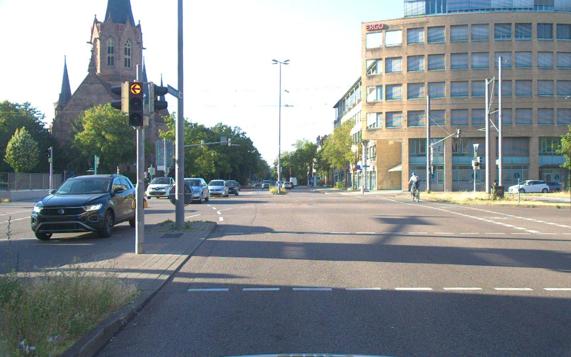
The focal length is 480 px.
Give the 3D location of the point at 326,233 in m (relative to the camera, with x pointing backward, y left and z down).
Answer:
(-12.47, -0.96, 1.44)

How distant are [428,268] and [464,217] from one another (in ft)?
32.2

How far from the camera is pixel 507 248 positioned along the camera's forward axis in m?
10.3

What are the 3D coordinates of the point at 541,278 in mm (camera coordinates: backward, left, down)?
(-7302, -3825, 1483)

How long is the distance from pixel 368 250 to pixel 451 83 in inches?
2304

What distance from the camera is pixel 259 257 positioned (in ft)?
29.8

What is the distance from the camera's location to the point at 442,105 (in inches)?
2493

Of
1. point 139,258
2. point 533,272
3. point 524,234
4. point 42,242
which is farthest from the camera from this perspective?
point 524,234

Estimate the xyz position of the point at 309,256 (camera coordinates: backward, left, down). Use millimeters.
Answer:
(-9090, -368, 1453)

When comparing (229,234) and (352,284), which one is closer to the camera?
(352,284)

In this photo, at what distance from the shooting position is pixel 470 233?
12.6 m

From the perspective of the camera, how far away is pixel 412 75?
64253 millimetres

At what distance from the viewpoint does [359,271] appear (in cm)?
778

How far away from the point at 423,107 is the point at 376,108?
6.23m

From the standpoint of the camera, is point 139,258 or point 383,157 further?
point 383,157

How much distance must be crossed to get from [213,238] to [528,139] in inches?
2416

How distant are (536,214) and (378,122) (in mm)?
47989

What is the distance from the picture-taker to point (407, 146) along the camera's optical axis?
64.4m

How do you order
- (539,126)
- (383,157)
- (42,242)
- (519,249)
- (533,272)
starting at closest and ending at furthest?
(533,272), (519,249), (42,242), (539,126), (383,157)

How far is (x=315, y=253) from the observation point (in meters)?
9.55

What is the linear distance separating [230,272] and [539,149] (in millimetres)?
64120

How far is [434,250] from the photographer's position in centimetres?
988

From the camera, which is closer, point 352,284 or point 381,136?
point 352,284
